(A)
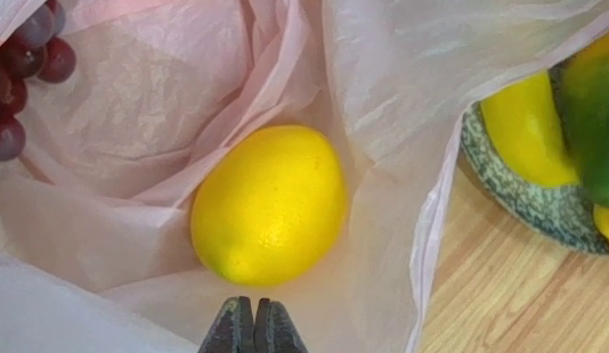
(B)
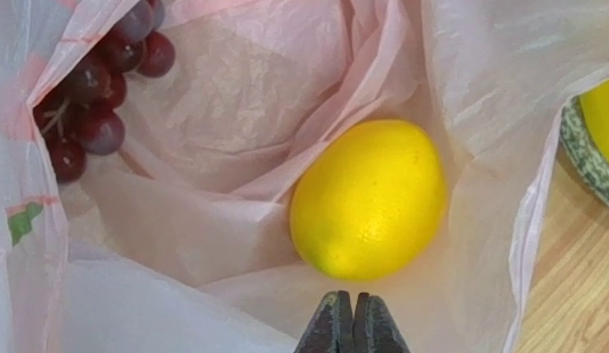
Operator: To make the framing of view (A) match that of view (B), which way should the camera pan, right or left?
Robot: left
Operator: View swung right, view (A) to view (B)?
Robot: no
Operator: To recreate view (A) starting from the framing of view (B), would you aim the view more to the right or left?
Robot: right
